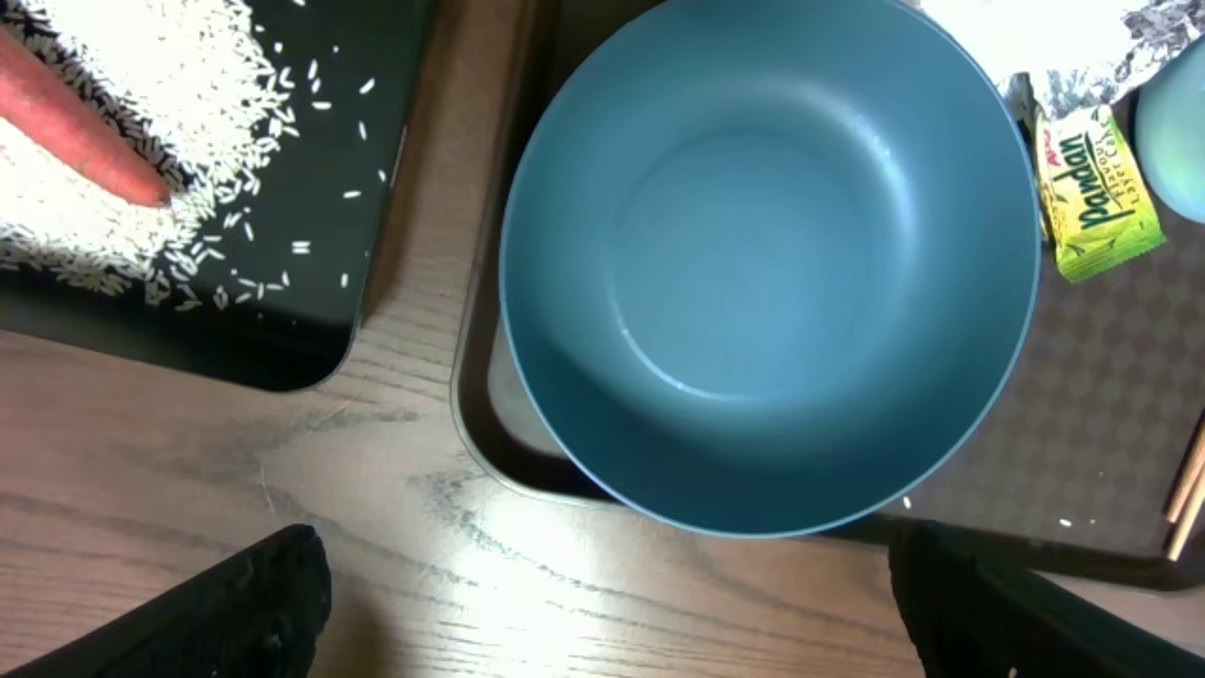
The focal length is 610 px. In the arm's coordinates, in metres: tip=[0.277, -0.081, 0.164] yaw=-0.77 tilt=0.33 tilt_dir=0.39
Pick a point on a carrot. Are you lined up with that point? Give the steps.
Carrot: pixel (44, 110)
Where the gripper would land: (555, 371)
Gap right in the image ≈ -0.174 m
Gap up in the image ≈ 0.090 m
Image right, in the arm's axes = (cos(yaw), sin(yaw)) = (cos(-0.77), sin(-0.77)) = (0.718, -0.696)
Image up, in the arm's axes = (-sin(yaw), cos(yaw)) = (0.696, 0.718)
Move = gap right × image right + gap up × image up = -0.174 × (0.718, -0.696) + 0.090 × (0.696, 0.718) = (-0.062, 0.186) m
New position = tip + move = (0.277, -0.081) + (-0.062, 0.186) = (0.215, 0.105) m
Distance to move = √((-0.062)² + 0.186²) = 0.196 m
Lined up (within 0.02 m)? 0.196 ≥ 0.02, so no
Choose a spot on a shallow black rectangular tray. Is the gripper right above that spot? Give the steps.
Shallow black rectangular tray: pixel (1040, 471)
Where the gripper would land: (555, 371)
Gap right in the image ≈ 0.242 m
Gap up in the image ≈ -0.060 m
Image right, in the arm's axes = (cos(yaw), sin(yaw)) = (cos(-0.77), sin(-0.77)) = (0.718, -0.696)
Image up, in the arm's axes = (-sin(yaw), cos(yaw)) = (0.696, 0.718)
Move = gap right × image right + gap up × image up = 0.242 × (0.718, -0.696) + (-0.060) × (0.696, 0.718) = (0.132, -0.212) m
New position = tip + move = (0.277, -0.081) + (0.132, -0.212) = (0.409, -0.293) m
Distance to move = √(0.132² + (-0.212)²) = 0.250 m
Lined up (within 0.02 m)? 0.250 ≥ 0.02, so no
